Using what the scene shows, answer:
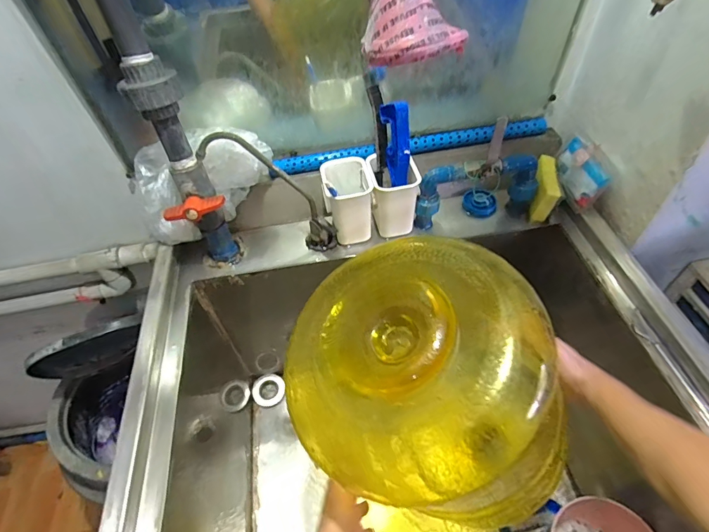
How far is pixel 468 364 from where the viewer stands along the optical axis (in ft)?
1.074

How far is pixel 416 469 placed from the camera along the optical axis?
31.1 centimetres

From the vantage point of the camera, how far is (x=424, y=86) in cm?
65.7

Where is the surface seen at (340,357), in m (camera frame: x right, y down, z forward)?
(-0.013, 0.085, 0.379)

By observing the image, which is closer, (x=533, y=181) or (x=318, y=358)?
(x=318, y=358)

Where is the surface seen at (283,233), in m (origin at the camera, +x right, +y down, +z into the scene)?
(-0.126, -0.058, 0.726)

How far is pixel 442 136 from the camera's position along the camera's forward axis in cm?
70.4

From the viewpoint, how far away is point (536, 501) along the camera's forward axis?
1.745ft

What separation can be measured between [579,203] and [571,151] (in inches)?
3.51

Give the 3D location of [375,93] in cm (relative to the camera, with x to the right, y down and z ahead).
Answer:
(3.2, -26.2, 62.1)

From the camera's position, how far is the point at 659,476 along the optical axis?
38.9 cm

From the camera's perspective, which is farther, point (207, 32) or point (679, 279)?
point (207, 32)

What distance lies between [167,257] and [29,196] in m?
0.270

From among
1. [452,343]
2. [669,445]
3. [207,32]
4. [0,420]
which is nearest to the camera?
[452,343]

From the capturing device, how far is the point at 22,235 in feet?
2.497

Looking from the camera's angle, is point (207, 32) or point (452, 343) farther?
point (207, 32)

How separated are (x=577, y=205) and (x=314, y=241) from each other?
0.439 m

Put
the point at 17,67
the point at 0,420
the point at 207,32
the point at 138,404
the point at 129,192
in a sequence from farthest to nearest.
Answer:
the point at 0,420 → the point at 207,32 → the point at 129,192 → the point at 17,67 → the point at 138,404

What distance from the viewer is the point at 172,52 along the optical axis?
1.892ft

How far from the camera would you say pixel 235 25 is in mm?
1165

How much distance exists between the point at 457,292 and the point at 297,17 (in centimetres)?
95.9

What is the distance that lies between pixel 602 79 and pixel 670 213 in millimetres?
224

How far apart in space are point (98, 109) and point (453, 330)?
0.608 meters
